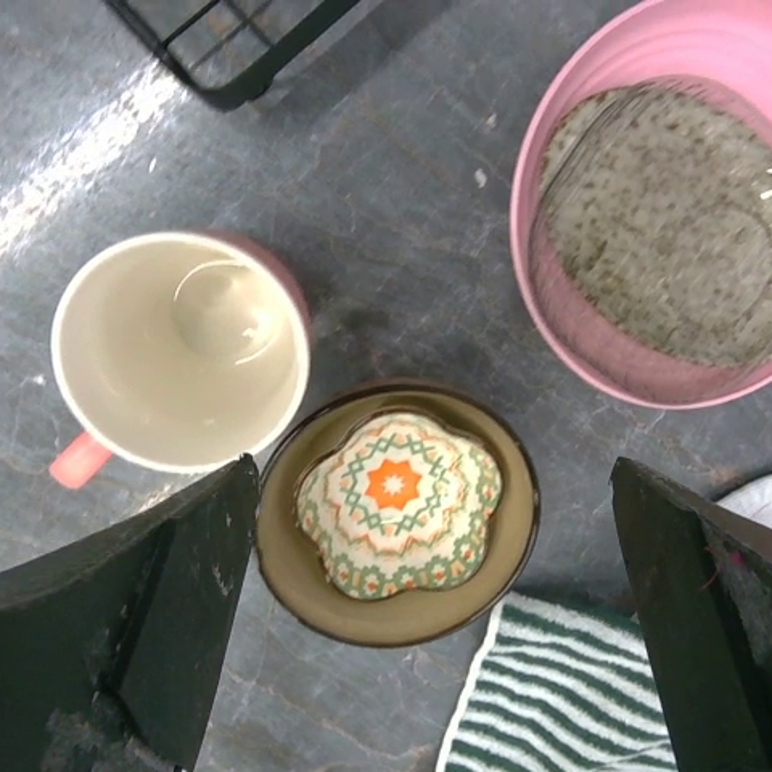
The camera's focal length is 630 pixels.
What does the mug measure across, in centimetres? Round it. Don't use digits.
Eight centimetres.

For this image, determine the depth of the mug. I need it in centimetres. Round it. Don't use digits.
Thirty centimetres.

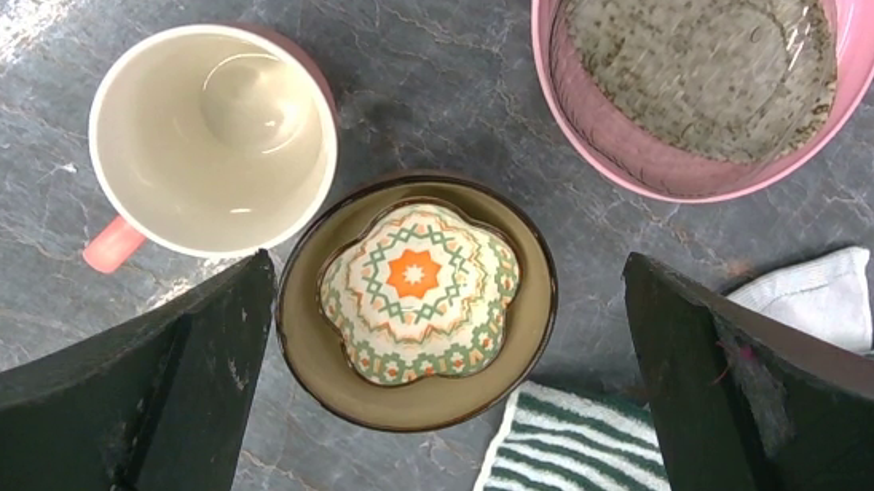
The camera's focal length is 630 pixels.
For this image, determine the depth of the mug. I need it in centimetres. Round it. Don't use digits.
Thirty centimetres.

